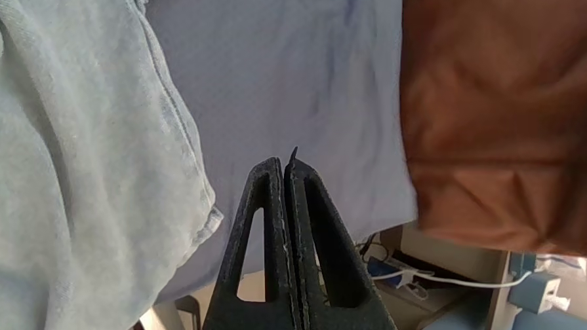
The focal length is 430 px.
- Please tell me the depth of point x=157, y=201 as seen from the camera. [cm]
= 30.0
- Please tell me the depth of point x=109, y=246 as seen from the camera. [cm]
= 27.7
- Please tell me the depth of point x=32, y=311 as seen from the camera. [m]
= 0.237
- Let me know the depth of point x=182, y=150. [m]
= 0.304
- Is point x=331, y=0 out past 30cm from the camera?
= yes
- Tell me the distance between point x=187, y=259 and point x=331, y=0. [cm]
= 27.5
